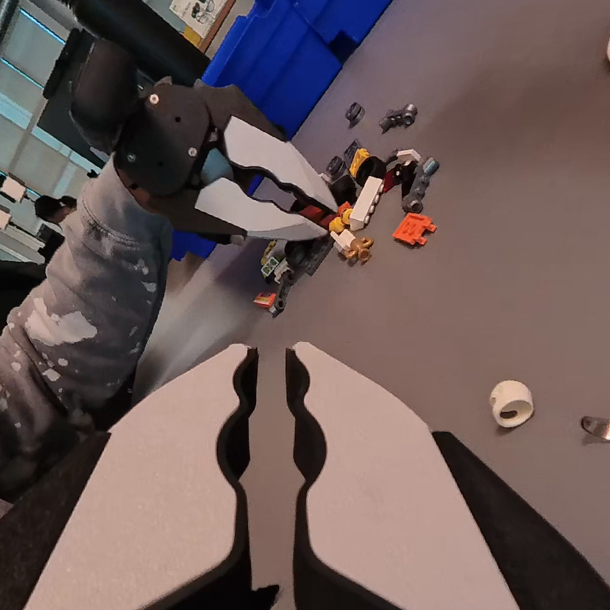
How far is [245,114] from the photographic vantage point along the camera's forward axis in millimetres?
356

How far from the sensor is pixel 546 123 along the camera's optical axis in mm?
256

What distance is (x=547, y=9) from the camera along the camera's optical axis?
313mm

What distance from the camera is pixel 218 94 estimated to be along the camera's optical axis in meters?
0.35

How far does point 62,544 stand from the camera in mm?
66

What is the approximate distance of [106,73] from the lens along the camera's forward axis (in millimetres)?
275

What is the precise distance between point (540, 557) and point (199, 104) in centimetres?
34.4

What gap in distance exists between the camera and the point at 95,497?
75mm

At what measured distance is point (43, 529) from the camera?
2.70 inches

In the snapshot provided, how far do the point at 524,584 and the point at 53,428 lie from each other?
46.8 cm

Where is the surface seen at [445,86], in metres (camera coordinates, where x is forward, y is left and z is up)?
(0.364, -0.089, 0.137)

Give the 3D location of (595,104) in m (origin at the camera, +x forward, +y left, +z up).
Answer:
(0.237, -0.120, 0.080)

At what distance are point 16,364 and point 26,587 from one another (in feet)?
1.44

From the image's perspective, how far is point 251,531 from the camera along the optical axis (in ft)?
0.84

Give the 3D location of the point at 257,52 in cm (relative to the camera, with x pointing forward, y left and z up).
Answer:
(55.8, 5.3, 24.9)
